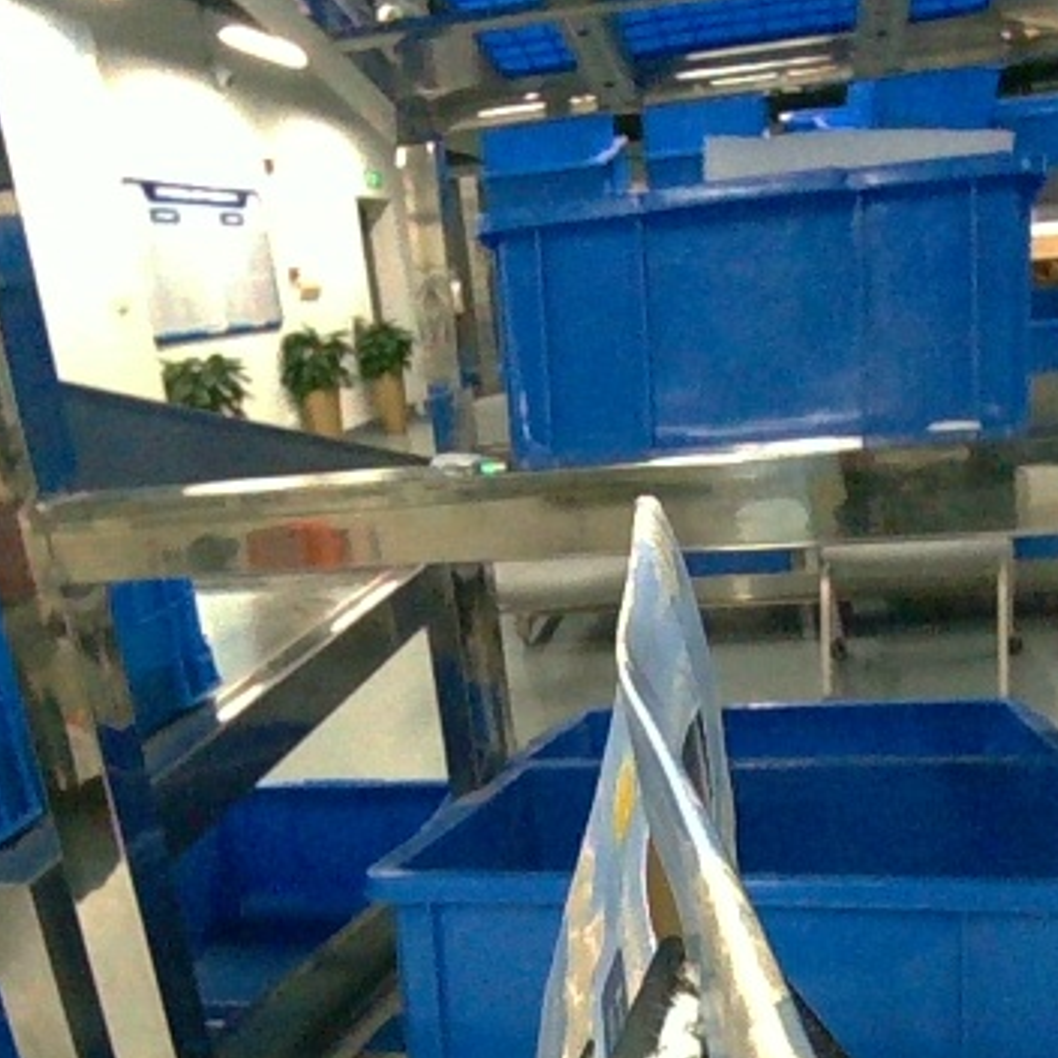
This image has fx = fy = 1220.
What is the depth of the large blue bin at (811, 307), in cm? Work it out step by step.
True span ≈ 32.3 cm
Edge pixels: (503, 329), (1028, 293)
Apparent span = sqrt((1028 - 503)^2 + (329 - 293)^2) = 526 px
Depth = focal length * true span / apparent span = 1220 * 32.3 / 526 = 74.9 cm
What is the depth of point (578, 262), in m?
0.782
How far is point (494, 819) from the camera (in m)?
0.902
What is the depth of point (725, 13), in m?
0.959
